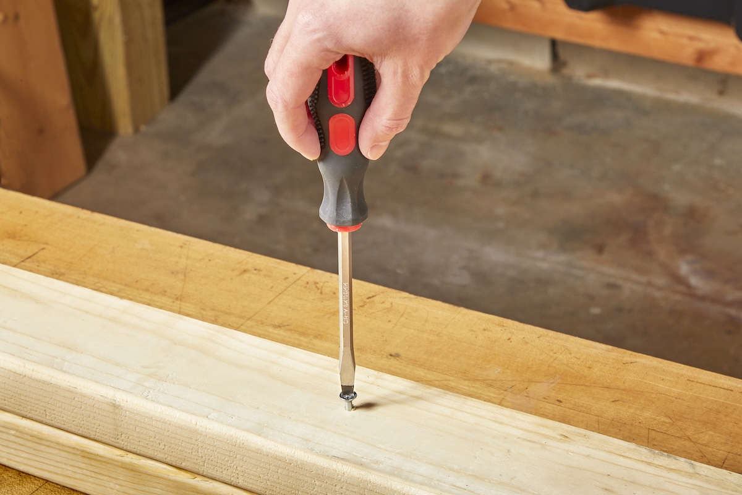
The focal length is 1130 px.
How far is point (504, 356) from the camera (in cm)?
76.7
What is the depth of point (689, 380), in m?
0.75
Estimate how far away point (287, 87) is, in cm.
58.3
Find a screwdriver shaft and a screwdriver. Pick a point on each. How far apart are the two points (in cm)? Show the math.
Screwdriver shaft: at (346, 318), depth ≈ 67.7 cm
Screwdriver: at (342, 182), depth ≈ 62.7 cm
Offset across the image ≈ 7.8 cm
Depth offset = 67.7 - 62.7 = 5.0 cm
Total distance = sqrt(offset across the image^2 + depth offset^2) = sqrt(7.8^2 + 5.0^2) = 9.3 cm
